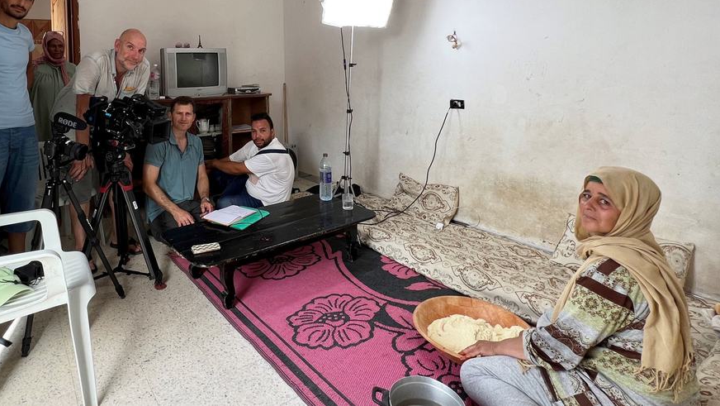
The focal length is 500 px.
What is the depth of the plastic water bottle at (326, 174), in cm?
322.3
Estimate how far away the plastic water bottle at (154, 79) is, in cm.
424.2
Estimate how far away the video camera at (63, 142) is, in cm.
234.6
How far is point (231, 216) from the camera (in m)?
2.789
